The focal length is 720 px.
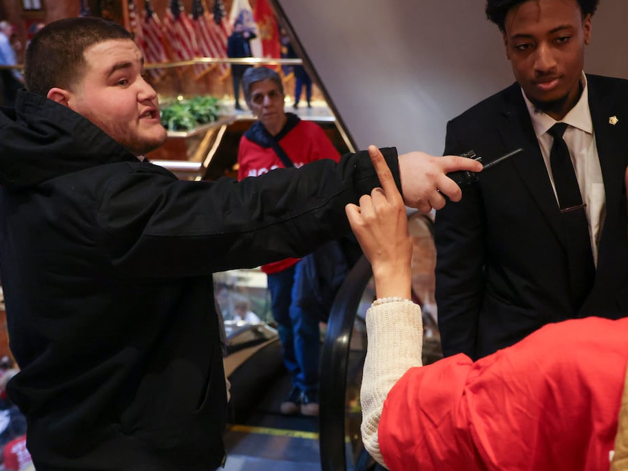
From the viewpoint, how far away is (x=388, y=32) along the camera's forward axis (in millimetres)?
3086

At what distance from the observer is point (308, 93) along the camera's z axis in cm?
1187

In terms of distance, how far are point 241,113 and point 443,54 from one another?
9.62m

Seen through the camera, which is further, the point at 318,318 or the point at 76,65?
the point at 318,318

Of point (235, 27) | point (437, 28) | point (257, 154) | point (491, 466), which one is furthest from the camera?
point (235, 27)

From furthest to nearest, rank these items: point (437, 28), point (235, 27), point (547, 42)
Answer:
point (235, 27) → point (437, 28) → point (547, 42)

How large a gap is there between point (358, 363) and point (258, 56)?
40.2 feet

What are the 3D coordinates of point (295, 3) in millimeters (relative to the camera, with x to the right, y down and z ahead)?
(-71, -954, 3088)

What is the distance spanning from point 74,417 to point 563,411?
1099 mm

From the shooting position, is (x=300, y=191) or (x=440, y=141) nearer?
(x=300, y=191)

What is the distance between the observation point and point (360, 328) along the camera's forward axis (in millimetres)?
3001

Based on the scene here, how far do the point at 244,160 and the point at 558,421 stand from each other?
2.84m

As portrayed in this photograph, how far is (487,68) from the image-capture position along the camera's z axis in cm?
304

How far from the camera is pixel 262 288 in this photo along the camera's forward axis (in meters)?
5.15

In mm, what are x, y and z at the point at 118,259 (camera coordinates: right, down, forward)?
(-370, 49, 1425)

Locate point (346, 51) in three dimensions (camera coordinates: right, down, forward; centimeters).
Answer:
(15, -80, 324)

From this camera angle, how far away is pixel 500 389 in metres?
0.95

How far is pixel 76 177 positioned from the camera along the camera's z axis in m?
1.47

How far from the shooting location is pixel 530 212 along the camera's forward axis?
5.65ft

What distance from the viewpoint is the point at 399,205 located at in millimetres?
1283

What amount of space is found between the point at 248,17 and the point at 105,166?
530 inches

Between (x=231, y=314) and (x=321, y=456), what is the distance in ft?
9.13

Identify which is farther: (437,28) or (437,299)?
(437,28)
